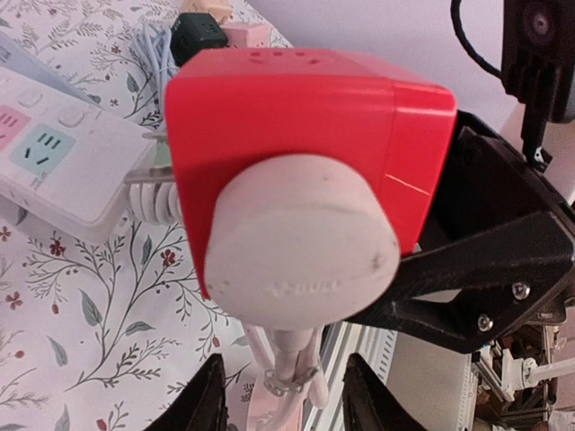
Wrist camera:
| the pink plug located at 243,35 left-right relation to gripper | left |
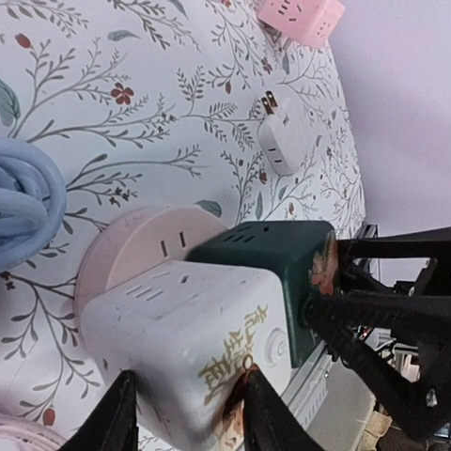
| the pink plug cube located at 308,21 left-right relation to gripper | right |
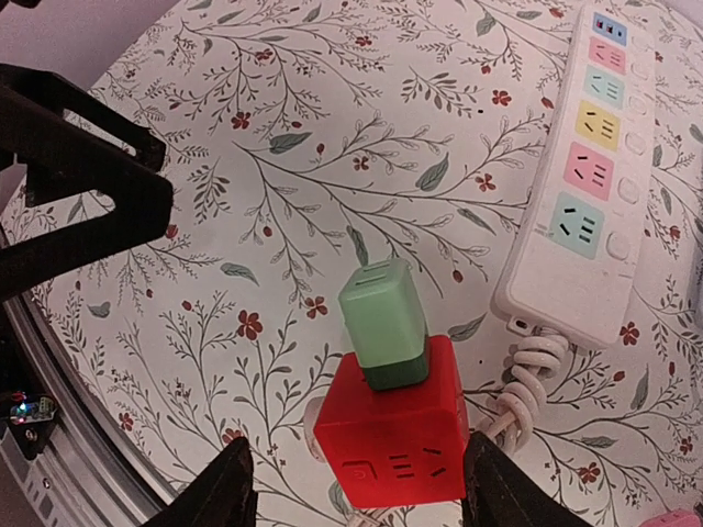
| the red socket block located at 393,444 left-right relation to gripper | right |
